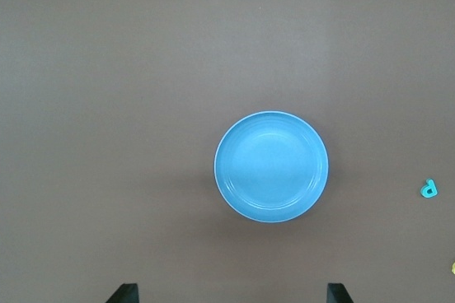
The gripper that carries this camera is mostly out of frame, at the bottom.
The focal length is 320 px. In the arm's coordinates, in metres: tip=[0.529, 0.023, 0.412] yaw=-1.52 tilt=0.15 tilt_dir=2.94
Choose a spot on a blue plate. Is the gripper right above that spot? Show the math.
Blue plate: at (270, 157)
Where the gripper would land: (256, 151)
Offset right in the picture ≈ 0.024 m
Offset up in the picture ≈ -0.011 m
Picture right, in the arm's axes = (cos(yaw), sin(yaw)) = (cos(-1.52), sin(-1.52)) = (0.051, -0.999)
Picture up, in the arm's axes = (-sin(yaw), cos(yaw)) = (0.999, 0.051)
Move = offset right × picture right + offset up × picture up = 0.024 × (0.051, -0.999) + (-0.011) × (0.999, 0.051) = (-0.010, -0.025) m
New position = tip + move = (0.529, 0.023) + (-0.010, -0.025) = (0.519, -0.002) m
Length of the move = √((-0.010)² + (-0.025)²) = 0.027 m
Lined up (within 0.02 m)? 0.027 ≥ 0.02, so no
